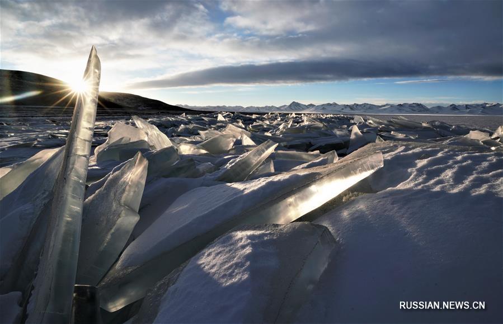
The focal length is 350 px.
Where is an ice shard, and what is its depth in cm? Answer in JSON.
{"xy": [221, 219], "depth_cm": 148.2}
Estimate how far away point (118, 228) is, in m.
1.466
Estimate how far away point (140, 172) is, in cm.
170.8
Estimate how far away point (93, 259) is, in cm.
138.0
